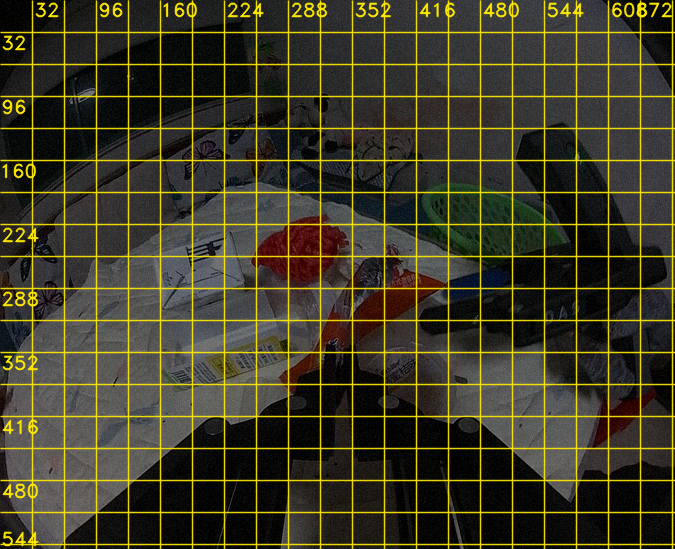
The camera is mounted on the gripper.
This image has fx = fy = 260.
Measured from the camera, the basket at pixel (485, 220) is 45.6 centimetres away.
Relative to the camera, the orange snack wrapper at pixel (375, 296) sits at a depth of 13.5 centimetres.
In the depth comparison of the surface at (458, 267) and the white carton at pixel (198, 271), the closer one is the white carton at pixel (198, 271).
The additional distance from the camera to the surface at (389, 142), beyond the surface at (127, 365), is 77.4 centimetres.
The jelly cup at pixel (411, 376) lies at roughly 14.9 centimetres from the camera.
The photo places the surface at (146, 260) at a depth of 35.3 centimetres.
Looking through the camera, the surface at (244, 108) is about 155.3 centimetres away.
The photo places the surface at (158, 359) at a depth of 16.0 centimetres.
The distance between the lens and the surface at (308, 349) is 20.7 centimetres.
